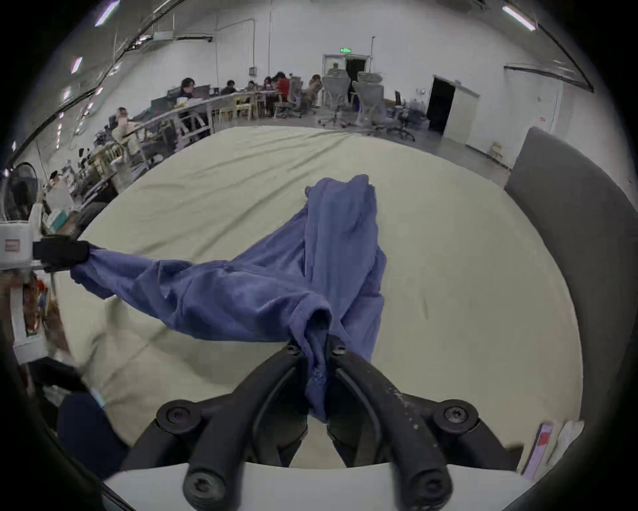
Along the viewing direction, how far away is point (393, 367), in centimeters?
about 21.2cm

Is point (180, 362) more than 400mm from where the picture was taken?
no

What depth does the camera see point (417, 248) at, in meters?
about 0.360m

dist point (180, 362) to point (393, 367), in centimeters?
about 29.8cm

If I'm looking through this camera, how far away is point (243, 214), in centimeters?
about 39.5cm

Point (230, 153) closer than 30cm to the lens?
no

